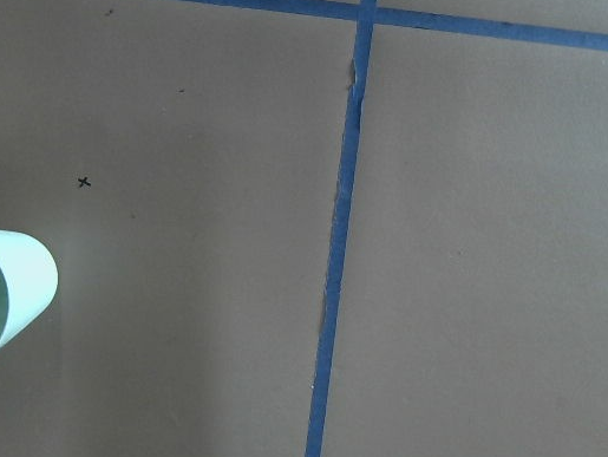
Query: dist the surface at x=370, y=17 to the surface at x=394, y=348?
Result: 21.2 centimetres.
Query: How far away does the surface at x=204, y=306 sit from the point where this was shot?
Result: 35.1 centimetres.
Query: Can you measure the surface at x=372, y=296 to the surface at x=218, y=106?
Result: 15.6 centimetres.
